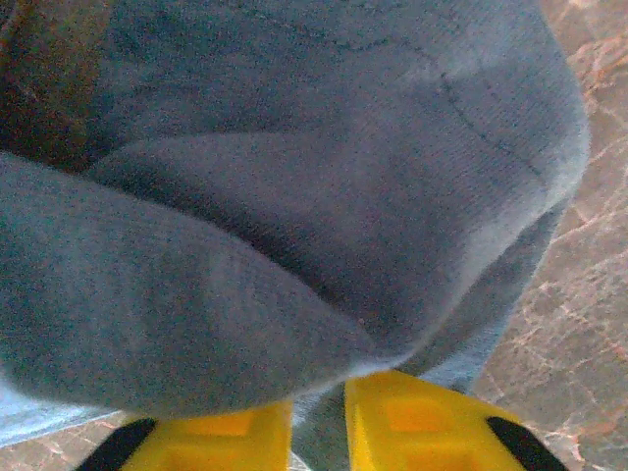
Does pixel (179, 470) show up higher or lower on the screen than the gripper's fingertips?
lower
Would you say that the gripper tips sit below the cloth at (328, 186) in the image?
yes
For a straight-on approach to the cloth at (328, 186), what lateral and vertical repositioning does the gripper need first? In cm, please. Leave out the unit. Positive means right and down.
(0.1, -5.0)
